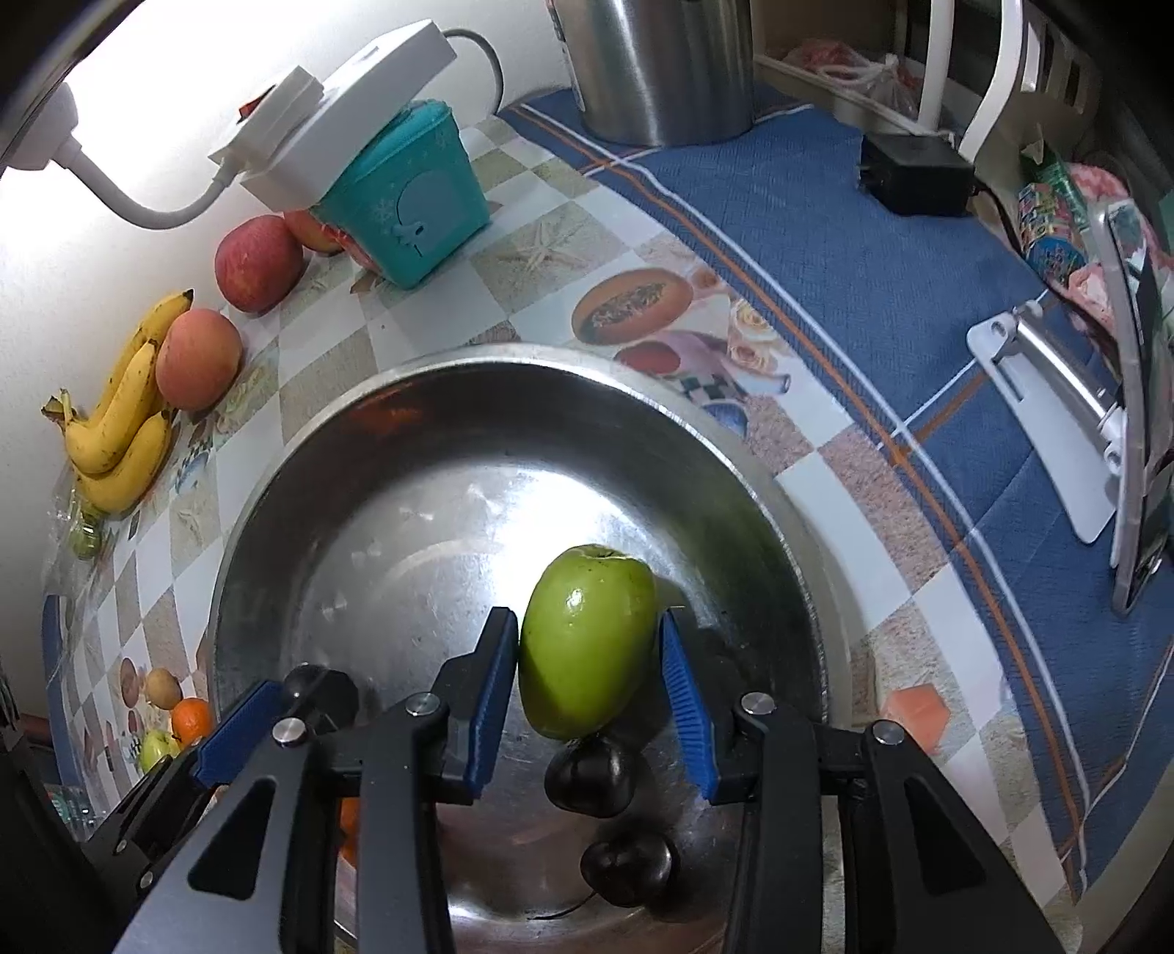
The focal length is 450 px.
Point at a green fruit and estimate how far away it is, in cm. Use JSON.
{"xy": [588, 624], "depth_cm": 10.5}
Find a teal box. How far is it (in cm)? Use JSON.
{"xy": [405, 200], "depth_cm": 16.9}
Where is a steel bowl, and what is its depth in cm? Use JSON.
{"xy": [422, 505], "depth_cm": 16.8}
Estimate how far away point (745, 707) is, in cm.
7.4
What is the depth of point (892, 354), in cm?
14.7
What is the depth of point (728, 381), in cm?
15.7
